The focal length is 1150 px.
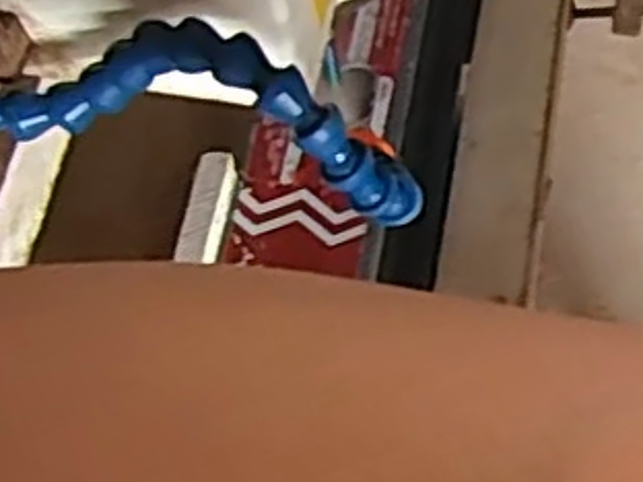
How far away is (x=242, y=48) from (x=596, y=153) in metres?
1.237

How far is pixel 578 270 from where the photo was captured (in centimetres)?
144.4

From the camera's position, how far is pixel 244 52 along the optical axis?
0.323 metres

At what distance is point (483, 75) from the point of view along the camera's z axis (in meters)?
0.698

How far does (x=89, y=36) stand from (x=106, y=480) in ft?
0.764

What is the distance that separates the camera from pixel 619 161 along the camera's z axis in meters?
1.492

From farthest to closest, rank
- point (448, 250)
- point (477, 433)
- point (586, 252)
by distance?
1. point (586, 252)
2. point (448, 250)
3. point (477, 433)

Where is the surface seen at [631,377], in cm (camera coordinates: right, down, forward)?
(4.5, 2.0, 16.4)

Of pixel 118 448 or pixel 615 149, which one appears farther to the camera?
pixel 615 149

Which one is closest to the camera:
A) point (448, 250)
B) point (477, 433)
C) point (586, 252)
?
point (477, 433)

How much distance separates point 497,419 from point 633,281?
1.327 m

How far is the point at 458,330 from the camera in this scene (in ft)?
0.600

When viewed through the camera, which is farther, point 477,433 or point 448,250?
point 448,250

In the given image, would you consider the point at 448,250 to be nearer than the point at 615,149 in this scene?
Yes

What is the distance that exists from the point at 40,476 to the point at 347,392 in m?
0.043

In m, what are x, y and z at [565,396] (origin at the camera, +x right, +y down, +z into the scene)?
(0.035, 0.022, 0.162)

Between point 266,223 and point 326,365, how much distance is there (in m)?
0.413

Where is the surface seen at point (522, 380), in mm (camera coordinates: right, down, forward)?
(29, 20, 166)

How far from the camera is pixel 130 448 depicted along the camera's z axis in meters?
0.167

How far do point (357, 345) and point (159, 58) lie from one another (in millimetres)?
180

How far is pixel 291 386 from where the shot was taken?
170 millimetres

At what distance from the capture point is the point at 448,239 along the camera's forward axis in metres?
0.641

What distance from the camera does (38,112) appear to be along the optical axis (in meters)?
0.368
